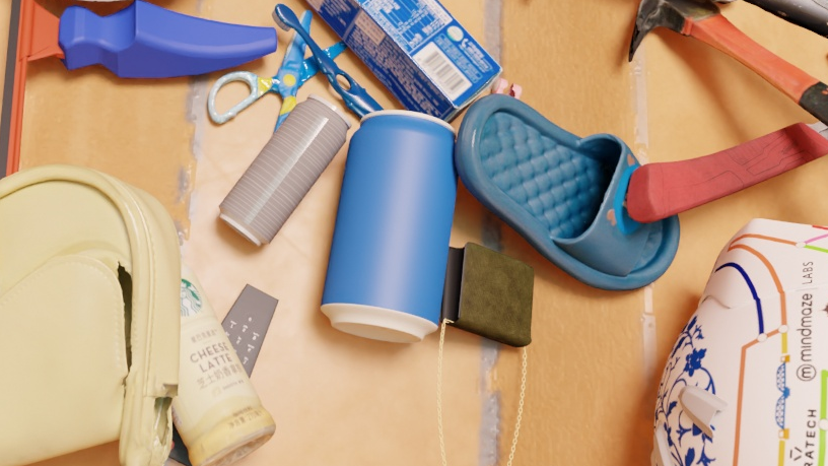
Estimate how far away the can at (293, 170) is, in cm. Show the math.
Opposite edges: (334, 105), (238, 232)
Actual size ~ 11.1 cm
Size in pixels = sqrt((334 - 238)**2 + (232 - 105)**2) = 159 px
Focal length ~ 930 px
Distance = focal length * actual size / size in pixels = 930 * 11.1 / 159 = 64.9 cm
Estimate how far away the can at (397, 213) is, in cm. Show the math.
Opposite edges: (408, 110), (376, 340)
Actual size ~ 15.9 cm
Size in pixels = sqrt((408 - 376)**2 + (340 - 110)**2) = 232 px
Distance = focal length * actual size / size in pixels = 930 * 15.9 / 232 = 63.7 cm
